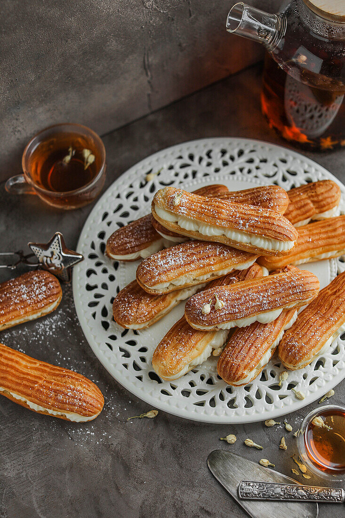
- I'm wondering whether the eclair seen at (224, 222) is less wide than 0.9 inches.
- No.
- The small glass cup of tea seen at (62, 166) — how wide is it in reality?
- About 3.1 inches.
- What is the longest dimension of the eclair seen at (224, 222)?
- About 4.8 inches.
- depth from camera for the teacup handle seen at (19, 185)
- About 25.8 inches.
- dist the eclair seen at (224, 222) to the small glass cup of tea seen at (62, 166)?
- About 6.8 inches.
